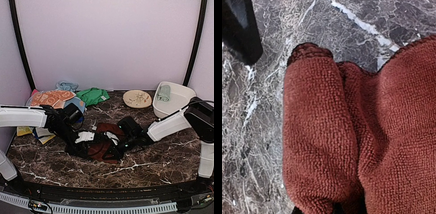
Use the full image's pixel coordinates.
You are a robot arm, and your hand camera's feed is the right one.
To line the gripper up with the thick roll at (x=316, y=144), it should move 0 cm to the left and 4 cm up.
